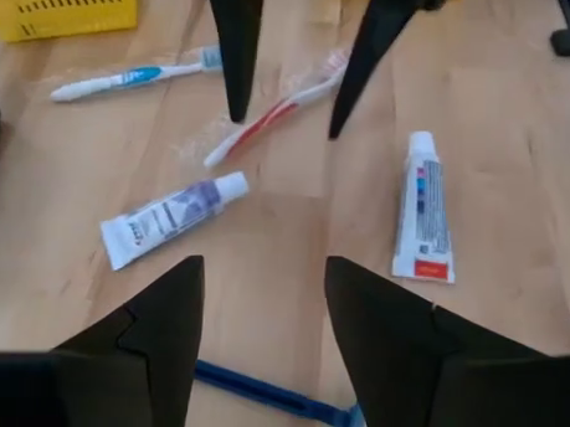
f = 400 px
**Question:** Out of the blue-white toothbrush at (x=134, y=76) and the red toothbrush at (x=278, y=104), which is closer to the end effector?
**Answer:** the red toothbrush

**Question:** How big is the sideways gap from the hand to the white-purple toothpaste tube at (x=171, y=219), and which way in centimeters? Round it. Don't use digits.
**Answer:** five centimetres to the left

